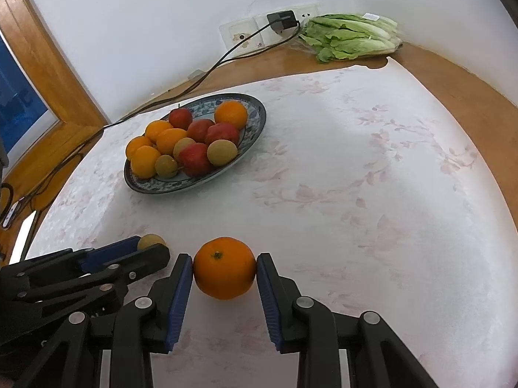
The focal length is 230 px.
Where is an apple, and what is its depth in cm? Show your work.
Location: (222, 130)
Edge pixels: (206, 134), (238, 133)
Size in the image = √((238 − 206)² + (134 − 133)²) = 32 px
Real size ≈ 3.0 cm
Distance = focal length × real size / size in the image = 230 × 3.0 / 32 = 21.6 cm
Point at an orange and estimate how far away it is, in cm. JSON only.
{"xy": [224, 265], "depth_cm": 11.0}
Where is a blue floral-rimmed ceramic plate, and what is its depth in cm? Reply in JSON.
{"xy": [203, 107], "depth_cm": 29.5}
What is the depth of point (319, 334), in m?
0.06
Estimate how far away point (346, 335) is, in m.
0.06
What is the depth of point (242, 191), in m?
0.19
